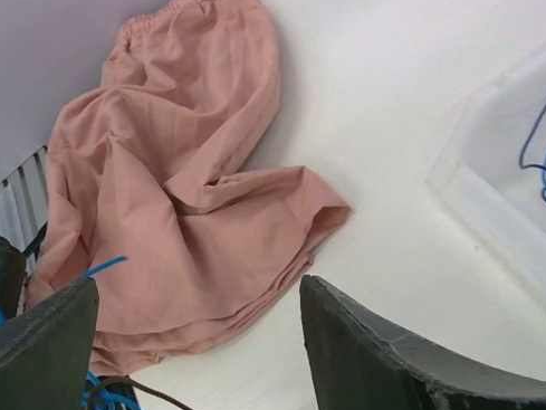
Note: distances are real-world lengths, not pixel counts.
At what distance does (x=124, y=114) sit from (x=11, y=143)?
0.253 metres

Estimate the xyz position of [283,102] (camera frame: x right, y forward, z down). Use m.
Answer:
(0.008, 0.482, -0.099)

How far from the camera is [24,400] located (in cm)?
8.1

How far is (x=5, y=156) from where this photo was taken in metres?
0.619

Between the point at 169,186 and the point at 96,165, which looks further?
the point at 96,165

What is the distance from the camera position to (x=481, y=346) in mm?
301

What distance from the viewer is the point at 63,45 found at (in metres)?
0.576

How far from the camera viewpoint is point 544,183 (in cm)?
33.2

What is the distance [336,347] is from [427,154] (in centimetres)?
30.2

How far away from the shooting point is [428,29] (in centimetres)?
45.6

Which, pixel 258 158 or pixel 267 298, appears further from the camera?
pixel 258 158

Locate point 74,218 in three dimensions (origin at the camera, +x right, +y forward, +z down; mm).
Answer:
(-186, 432, 12)

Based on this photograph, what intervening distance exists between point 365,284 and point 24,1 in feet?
1.592

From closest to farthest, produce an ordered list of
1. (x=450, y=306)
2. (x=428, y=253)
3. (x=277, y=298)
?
(x=450, y=306) < (x=428, y=253) < (x=277, y=298)

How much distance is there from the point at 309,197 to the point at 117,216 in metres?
0.175

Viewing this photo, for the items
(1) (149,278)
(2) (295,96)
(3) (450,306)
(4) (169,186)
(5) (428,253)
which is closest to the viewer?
(3) (450,306)

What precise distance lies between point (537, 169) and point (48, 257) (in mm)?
378

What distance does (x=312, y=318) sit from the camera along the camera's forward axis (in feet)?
0.438

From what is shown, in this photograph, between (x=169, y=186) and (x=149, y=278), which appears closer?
(x=149, y=278)

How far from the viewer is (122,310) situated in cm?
39.6

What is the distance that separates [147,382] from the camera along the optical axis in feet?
1.227

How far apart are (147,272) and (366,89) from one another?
24.9cm

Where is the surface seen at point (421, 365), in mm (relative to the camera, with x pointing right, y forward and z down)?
(24, 81, 26)
